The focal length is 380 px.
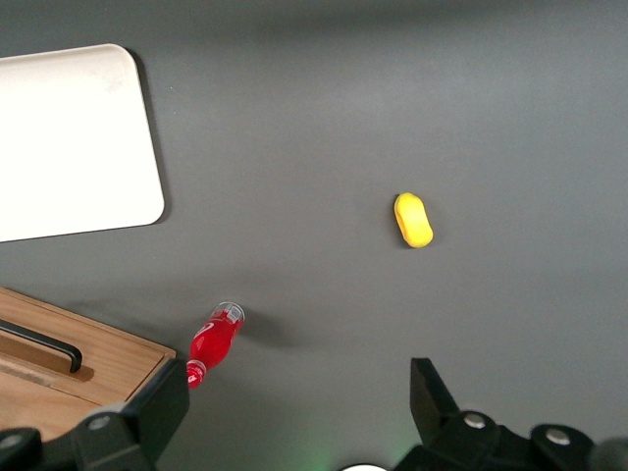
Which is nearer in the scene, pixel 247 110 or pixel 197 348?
pixel 197 348

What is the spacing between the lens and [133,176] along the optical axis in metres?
0.59

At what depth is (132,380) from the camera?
0.55 m

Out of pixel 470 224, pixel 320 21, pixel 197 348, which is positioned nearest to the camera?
pixel 197 348

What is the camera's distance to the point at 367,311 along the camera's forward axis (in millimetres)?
642

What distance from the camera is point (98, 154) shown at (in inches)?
23.02

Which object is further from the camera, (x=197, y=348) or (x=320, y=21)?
(x=320, y=21)

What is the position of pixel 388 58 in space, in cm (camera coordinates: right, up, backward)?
(10.3, 26.3, -55.6)

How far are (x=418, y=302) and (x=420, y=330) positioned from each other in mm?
51

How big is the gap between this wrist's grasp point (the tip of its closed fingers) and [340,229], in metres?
0.46

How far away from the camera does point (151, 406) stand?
11.4 cm

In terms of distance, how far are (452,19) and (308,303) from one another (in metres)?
0.49

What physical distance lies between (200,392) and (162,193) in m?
0.36

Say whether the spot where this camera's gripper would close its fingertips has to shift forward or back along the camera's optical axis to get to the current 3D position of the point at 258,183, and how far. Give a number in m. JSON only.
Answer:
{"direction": "forward", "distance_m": 0.441}

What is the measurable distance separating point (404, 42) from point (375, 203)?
0.790 ft

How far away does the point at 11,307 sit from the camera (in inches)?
23.52

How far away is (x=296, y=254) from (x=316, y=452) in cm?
38.7

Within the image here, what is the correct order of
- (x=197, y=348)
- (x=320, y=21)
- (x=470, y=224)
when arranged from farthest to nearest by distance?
1. (x=470, y=224)
2. (x=320, y=21)
3. (x=197, y=348)

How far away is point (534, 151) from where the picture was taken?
0.58m

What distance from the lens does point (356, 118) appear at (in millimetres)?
574

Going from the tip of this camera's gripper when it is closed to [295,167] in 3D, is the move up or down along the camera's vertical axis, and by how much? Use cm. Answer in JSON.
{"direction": "up", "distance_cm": 16.1}

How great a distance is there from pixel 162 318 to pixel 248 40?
46.9 cm

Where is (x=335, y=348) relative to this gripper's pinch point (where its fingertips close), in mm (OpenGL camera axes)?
(39, -143, -503)

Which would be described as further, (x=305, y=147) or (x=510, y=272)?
(x=510, y=272)

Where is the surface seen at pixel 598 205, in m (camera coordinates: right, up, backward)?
(0.450, 0.049, -0.602)

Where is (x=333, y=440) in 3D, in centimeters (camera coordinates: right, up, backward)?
(2.7, -38.0, -69.9)

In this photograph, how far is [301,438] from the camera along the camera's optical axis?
2.290 ft
